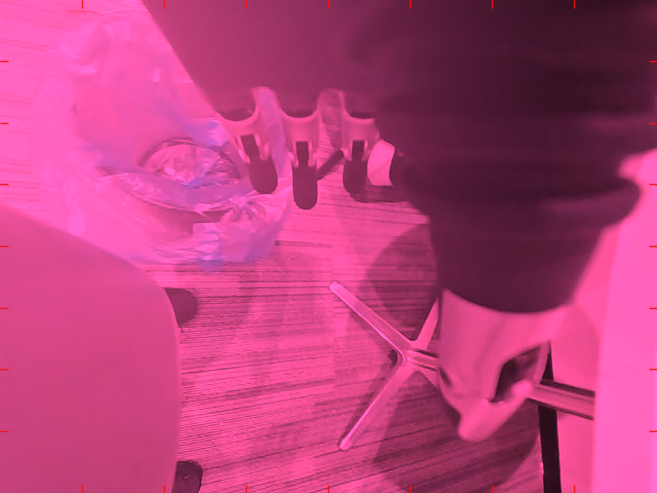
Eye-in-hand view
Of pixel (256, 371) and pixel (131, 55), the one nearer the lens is pixel (131, 55).
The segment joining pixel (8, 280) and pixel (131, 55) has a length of 0.310 metres.
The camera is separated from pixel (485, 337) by 0.065 metres.
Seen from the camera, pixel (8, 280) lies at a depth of 0.092 metres.
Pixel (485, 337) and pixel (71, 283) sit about 0.138 metres from each other.
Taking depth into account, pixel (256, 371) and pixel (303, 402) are 0.117 metres apart.
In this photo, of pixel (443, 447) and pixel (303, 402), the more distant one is pixel (443, 447).
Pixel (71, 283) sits 0.114 metres from the camera.
